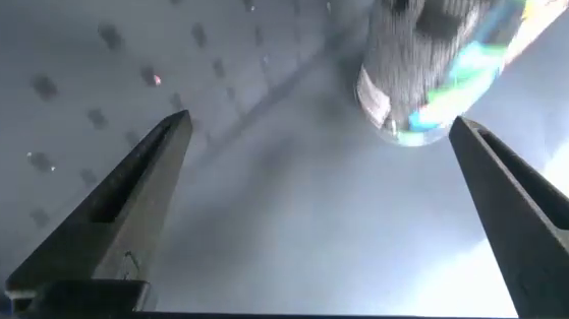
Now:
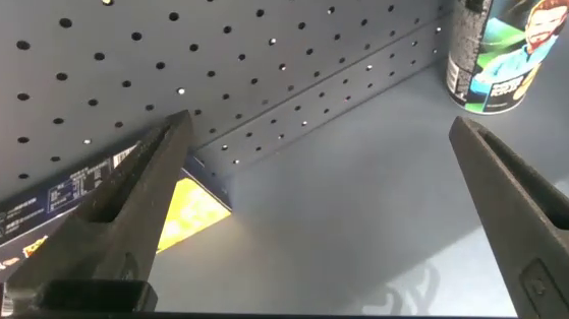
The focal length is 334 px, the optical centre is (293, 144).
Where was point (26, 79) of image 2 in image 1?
out of view
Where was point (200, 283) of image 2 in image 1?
out of view
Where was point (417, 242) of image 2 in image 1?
out of view
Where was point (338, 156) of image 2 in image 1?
[244, 208]
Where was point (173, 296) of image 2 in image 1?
out of view
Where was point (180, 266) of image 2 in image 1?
out of view
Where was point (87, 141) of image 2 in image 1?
out of view
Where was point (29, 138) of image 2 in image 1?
out of view
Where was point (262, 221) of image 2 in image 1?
out of view
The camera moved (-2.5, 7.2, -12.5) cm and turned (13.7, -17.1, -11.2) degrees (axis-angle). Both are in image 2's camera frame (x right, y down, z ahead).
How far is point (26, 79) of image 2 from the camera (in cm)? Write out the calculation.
In image 1: out of view, so can't triangulate
Estimated depth ≈ 18.8 cm
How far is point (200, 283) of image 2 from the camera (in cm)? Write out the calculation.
In image 1: out of view, so can't triangulate
Estimated depth ≈ 27.2 cm
